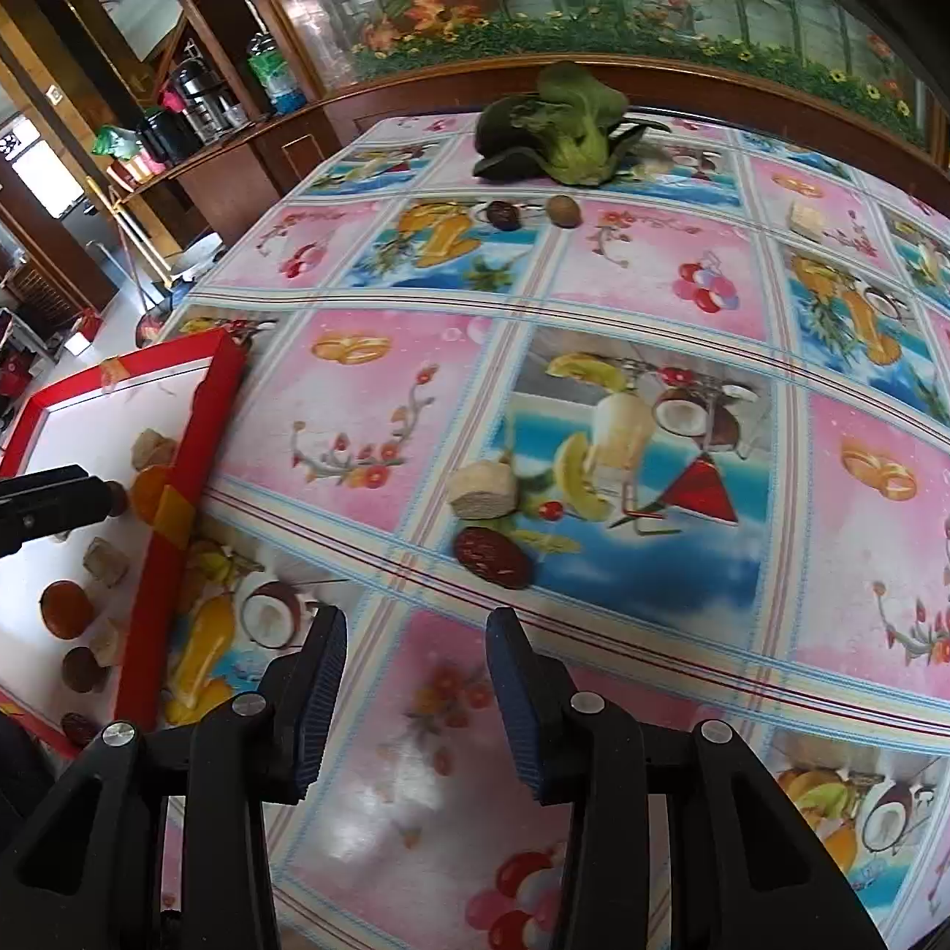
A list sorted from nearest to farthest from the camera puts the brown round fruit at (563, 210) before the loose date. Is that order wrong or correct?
wrong
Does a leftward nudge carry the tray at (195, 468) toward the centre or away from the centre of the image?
away from the centre
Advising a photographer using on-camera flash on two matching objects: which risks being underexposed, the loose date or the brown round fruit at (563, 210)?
the brown round fruit
